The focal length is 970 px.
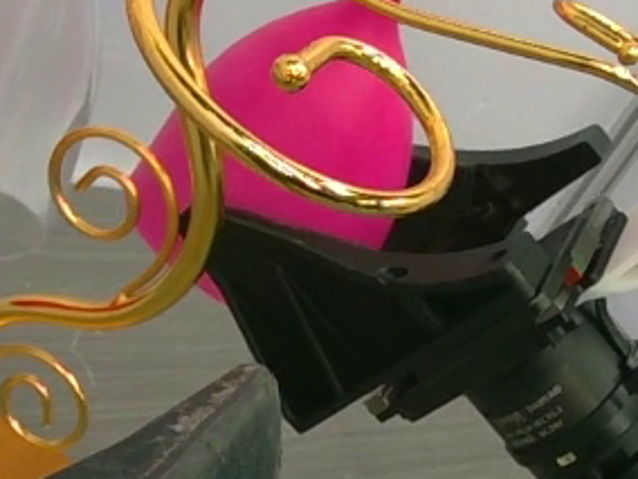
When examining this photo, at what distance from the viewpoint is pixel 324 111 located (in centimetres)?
32.0

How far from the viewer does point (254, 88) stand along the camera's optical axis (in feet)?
1.058

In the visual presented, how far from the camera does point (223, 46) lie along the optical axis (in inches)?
28.01

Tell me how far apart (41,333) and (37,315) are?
10.56 inches

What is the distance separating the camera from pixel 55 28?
35.5cm

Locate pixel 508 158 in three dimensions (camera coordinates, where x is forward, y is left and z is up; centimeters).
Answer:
(33.5, -6.7, 2.8)

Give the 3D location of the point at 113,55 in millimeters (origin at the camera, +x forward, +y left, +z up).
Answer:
(683, 132, 122)

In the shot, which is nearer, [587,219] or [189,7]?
[189,7]

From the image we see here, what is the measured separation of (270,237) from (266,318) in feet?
0.094

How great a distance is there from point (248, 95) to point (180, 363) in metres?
0.310

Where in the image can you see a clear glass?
[5, 88]

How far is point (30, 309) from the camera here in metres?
0.310

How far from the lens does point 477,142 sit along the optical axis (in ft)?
2.914

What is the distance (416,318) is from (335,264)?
30 mm

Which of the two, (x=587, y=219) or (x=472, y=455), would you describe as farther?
(x=472, y=455)

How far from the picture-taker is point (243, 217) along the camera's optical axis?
31.7 cm

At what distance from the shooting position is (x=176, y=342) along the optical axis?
61.2 cm
